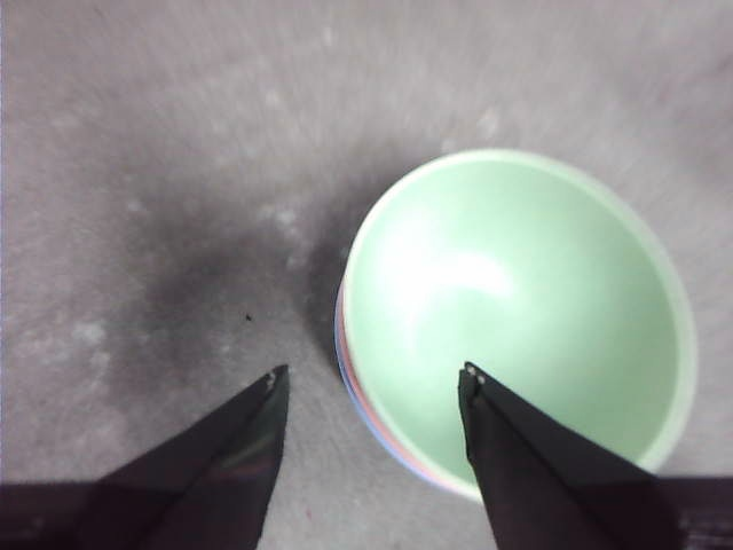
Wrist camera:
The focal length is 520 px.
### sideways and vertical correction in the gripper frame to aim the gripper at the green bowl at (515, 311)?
right by 0.081 metres / down by 0.053 metres

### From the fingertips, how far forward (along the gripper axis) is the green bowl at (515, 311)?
0.161 metres

